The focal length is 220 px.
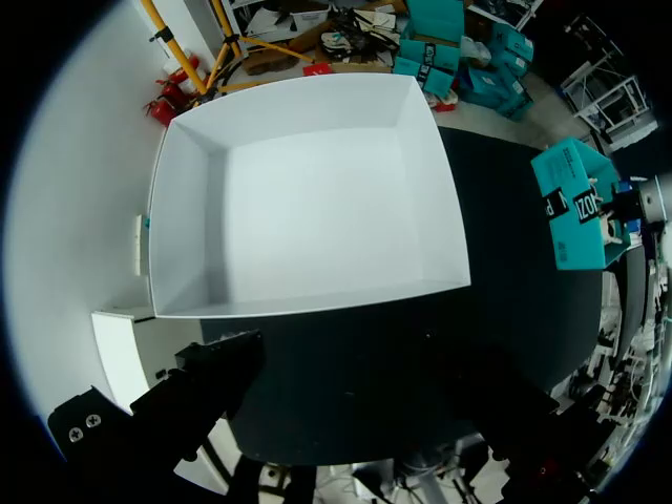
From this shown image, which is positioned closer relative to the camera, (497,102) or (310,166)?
(310,166)

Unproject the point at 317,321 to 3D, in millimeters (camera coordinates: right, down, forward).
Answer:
(-39, 101, 340)

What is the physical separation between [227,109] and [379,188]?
0.936ft

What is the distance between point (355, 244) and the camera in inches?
13.67

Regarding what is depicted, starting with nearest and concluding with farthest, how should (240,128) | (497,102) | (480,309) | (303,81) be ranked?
(303,81)
(240,128)
(480,309)
(497,102)

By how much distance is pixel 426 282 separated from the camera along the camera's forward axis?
30.0cm

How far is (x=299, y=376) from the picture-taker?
13.11 inches

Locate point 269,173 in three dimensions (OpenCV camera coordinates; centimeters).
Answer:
(-12.7, -14.7, 35.2)

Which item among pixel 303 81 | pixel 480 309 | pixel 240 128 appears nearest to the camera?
pixel 303 81

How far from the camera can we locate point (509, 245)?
13.98 inches

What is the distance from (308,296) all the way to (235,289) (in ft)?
0.413

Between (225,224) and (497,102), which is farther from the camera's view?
(497,102)

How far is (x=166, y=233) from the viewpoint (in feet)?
0.809

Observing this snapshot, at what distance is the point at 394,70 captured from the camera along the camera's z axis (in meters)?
0.923

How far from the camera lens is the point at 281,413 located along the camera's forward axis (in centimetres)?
32.7

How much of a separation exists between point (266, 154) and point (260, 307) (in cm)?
26.7

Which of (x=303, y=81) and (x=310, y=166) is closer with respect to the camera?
(x=303, y=81)

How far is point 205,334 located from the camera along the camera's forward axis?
0.335m

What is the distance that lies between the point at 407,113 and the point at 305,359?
17.04 inches

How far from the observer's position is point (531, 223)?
360 mm

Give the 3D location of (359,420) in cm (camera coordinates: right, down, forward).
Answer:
(3.2, 29.9, 32.8)

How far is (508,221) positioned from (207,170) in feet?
2.014

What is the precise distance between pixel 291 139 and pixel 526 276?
0.550m
